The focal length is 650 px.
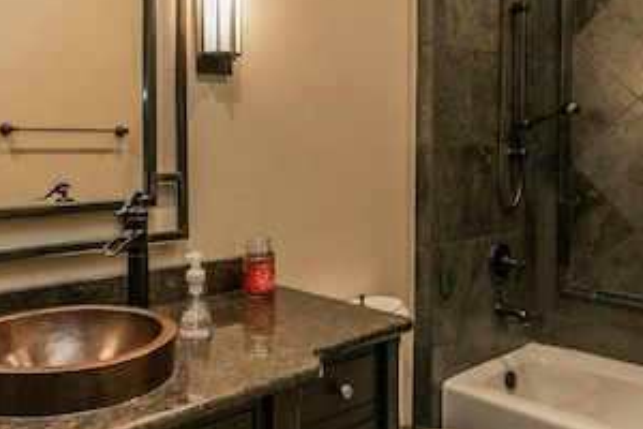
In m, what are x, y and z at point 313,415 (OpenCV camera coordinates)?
(-0.02, 0.44, 1.49)

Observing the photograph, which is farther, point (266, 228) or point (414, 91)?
point (414, 91)

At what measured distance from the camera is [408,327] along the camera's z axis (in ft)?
5.53

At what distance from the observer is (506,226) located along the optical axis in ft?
9.77

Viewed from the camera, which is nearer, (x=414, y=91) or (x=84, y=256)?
(x=84, y=256)

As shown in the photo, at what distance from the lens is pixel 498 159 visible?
2.88m

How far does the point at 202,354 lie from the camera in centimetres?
139

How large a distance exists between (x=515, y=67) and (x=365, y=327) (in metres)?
1.78

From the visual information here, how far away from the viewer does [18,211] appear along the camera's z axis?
1.46m

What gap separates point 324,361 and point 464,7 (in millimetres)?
1720

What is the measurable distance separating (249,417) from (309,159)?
41.9 inches

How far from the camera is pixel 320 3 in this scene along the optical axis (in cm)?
216

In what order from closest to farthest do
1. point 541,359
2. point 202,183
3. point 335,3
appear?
point 202,183 < point 335,3 < point 541,359

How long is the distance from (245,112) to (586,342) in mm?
2033

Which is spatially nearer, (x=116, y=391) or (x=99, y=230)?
(x=116, y=391)

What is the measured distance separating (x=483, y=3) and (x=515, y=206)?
0.91 m

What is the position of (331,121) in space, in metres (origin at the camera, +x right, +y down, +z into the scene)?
(0.03, -0.33, 2.24)

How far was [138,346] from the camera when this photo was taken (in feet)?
4.52

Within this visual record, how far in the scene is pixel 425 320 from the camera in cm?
262

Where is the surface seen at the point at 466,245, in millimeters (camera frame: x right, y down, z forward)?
(588, 120, 2745)

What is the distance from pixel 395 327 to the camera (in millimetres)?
1653

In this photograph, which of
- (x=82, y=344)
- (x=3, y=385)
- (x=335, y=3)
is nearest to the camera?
(x=3, y=385)

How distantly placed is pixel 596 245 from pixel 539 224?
269mm
